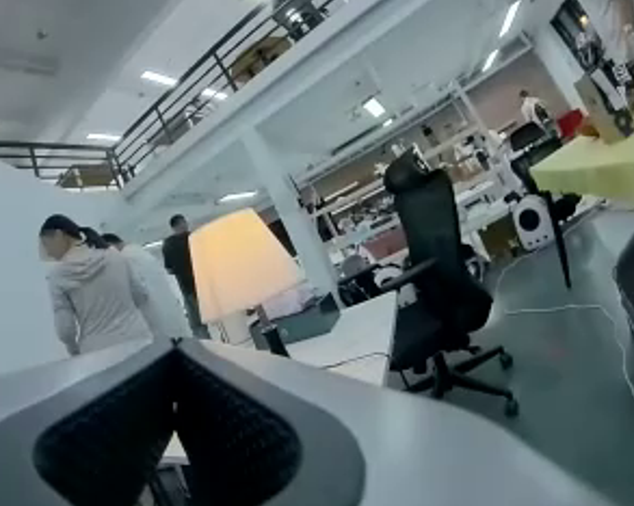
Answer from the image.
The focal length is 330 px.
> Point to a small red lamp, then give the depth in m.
I can't spot any small red lamp.
> what is distance of the lamp at [241, 264] to the camera
A rough figure will do. Reply in plain English.
The depth is 0.6 m.
